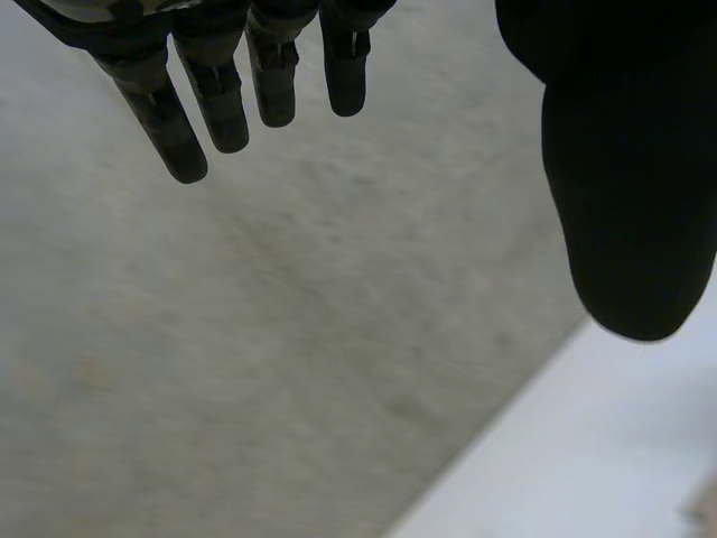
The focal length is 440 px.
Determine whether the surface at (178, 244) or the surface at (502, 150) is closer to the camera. The surface at (178, 244) is closest.
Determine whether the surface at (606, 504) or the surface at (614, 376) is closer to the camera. The surface at (606, 504) is closest.
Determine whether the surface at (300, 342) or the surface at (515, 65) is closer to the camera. The surface at (300, 342) is closest.
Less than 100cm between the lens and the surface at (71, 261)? Yes
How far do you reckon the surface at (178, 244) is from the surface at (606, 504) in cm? Somewhere around 56.3cm.
